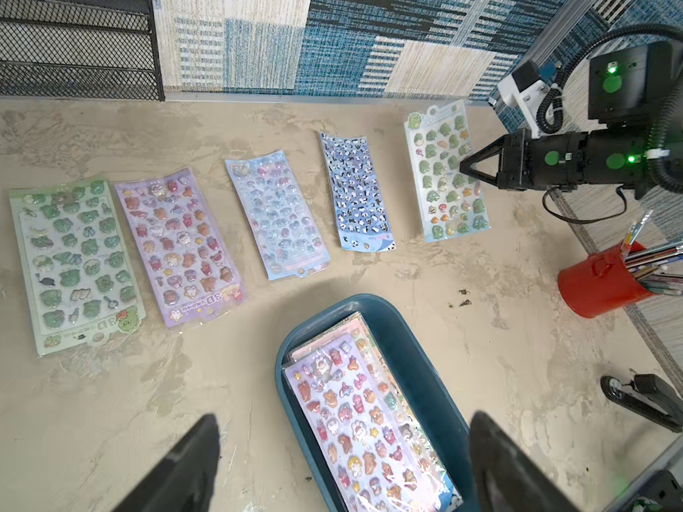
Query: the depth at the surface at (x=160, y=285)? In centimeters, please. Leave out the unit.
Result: 38.6
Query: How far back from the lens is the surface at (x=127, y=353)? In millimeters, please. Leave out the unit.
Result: 351
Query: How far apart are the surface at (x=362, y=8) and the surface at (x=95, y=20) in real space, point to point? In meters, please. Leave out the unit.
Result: 0.381
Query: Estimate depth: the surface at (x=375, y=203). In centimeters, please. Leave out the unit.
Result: 53.8
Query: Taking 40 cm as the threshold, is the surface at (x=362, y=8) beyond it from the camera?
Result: yes
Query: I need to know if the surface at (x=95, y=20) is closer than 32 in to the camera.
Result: yes
